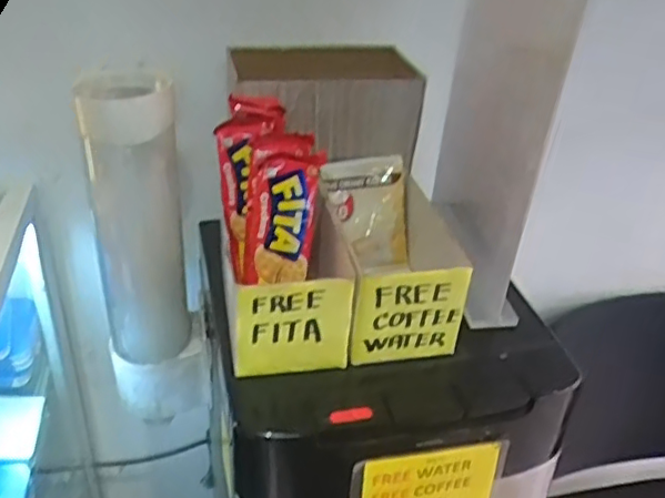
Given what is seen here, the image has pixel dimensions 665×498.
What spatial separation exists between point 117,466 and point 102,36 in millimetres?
639

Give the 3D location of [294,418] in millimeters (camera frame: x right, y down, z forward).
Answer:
(-30, 134, 522)

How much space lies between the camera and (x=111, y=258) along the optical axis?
0.626m

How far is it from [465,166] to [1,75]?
626 mm

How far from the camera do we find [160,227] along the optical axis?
0.633m

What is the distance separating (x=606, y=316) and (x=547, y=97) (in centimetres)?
63.4

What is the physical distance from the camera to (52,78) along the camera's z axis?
87.8cm

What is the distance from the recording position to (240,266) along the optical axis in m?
0.602

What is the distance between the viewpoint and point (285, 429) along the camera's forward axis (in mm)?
516

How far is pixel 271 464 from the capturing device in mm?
529

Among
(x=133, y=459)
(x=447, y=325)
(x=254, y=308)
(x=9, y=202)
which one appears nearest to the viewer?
(x=254, y=308)

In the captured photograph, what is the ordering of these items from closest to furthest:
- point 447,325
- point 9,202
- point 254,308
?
point 254,308 < point 447,325 < point 9,202

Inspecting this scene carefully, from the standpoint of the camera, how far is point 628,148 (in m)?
0.735

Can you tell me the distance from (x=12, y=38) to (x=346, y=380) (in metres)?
0.669

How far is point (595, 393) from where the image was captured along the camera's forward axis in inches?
48.14

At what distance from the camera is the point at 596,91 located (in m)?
0.552

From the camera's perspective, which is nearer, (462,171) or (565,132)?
(565,132)

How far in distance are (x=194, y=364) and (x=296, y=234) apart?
0.216 m

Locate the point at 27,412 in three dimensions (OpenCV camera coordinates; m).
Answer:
(-0.341, 0.182, 0.739)

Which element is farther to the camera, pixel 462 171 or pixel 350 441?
pixel 462 171

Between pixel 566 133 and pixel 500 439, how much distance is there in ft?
1.112

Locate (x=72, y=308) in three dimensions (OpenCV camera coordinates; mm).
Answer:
(-351, 81, 891)

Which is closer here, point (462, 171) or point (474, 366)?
point (474, 366)
